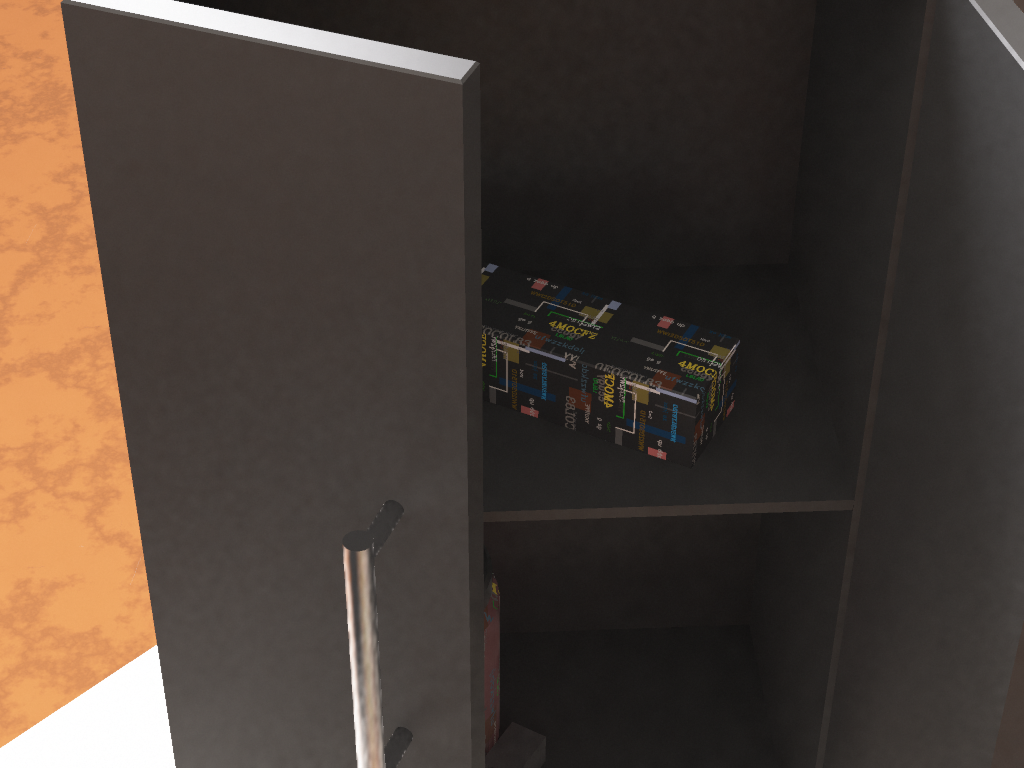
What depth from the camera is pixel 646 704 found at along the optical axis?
1.055 meters

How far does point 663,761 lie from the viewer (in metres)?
1.024

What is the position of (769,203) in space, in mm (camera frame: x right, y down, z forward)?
(118, -83, 930)

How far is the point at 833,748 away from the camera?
900 millimetres

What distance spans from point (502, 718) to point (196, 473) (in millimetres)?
339

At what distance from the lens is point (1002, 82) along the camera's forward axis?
634 mm

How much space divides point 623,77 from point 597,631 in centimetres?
34.2

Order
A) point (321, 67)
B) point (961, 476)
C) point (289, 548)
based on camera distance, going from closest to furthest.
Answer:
1. point (321, 67)
2. point (961, 476)
3. point (289, 548)

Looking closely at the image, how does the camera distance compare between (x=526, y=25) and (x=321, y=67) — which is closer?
(x=321, y=67)

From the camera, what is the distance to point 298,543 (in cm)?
76.1

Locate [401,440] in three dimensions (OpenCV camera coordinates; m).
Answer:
(-0.039, 0.020, 0.708)

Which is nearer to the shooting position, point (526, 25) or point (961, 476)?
point (961, 476)

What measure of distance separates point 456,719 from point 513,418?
139mm

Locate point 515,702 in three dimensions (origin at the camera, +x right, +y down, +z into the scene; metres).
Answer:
(0.002, 0.166, 1.056)

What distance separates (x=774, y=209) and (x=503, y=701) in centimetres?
30.3

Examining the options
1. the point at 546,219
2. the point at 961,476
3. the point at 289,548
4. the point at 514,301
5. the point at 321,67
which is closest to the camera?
the point at 321,67

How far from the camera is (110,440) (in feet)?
7.299

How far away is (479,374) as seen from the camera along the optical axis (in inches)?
27.24

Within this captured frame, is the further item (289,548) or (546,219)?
(546,219)

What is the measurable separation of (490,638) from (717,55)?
29.6cm

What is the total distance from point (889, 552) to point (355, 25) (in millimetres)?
314

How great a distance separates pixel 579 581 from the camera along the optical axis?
3.523 feet

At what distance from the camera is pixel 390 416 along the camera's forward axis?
2.308 ft
